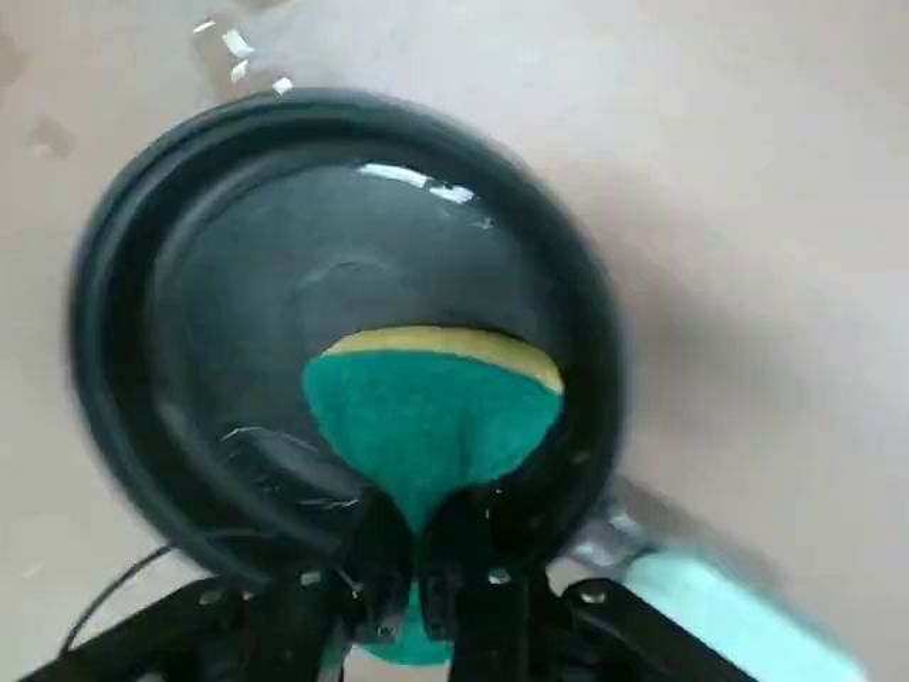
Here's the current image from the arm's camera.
To fit around the sponge at (433,411), the fingers should spread 5.9 centimeters.
